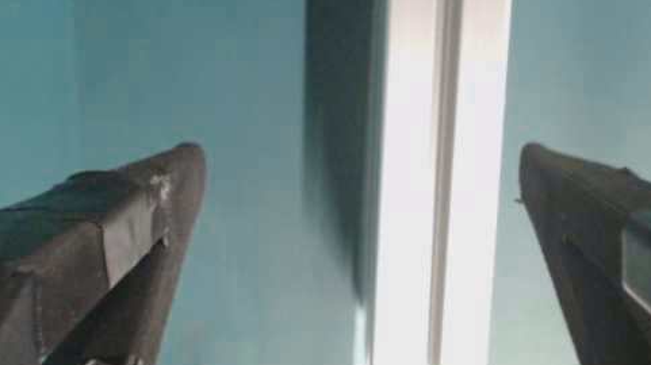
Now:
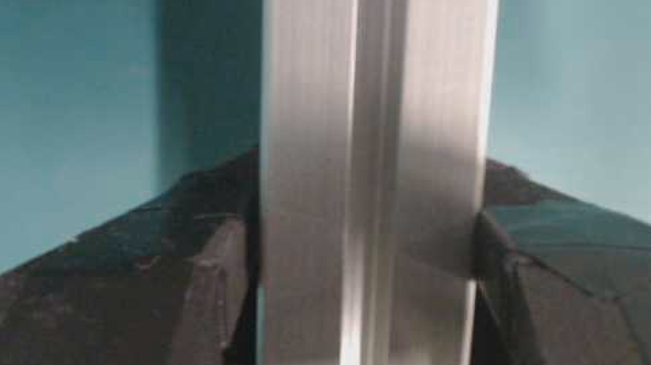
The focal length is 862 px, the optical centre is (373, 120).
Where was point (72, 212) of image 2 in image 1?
[210, 98]
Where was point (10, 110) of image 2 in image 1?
[165, 19]
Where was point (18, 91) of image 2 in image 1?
[172, 5]
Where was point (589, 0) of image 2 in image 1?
out of view
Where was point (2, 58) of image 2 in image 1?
out of view
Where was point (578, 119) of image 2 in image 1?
[593, 25]
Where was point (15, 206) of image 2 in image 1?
[168, 93]
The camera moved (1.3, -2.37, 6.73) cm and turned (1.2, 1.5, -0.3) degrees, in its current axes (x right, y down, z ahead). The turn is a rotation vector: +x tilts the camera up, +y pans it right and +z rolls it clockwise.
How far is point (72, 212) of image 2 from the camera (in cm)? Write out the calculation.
Match in image 1: (210, 98)
Lens distortion: small
Corrected for the turn = (210, 98) rotated by (-1.2, -1.5, 0.3) degrees = (187, 115)
Shift in x = 187 - 72 = 115 px
Pixels from centre = 187 - 373 = -186 px
Depth = (focal length · move right - pixels from centre · move ahead) / shift = (862 · 1.3 - (-186) · 6.73) / 115 = (1120.6 - (-1251.78)) / 115 = 2372.38 / 115 = 20.6 cm
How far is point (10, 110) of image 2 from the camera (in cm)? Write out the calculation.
Match in image 1: (165, 19)
Lens distortion: small
Corrected for the turn = (165, 19) rotated by (-1.2, -1.5, 0.3) degrees = (142, 35)
Shift in x = 142 - 10 = 132 px
Pixels from centre = 142 - 373 = -231 px
Depth = (focal length · move right - pixels from centre · move ahead) / shift = (862 · 1.3 - (-231) · 6.73) / 132 = (1120.6 - (-1554.63)) / 132 = 2675.23 / 132 = 20.3 cm
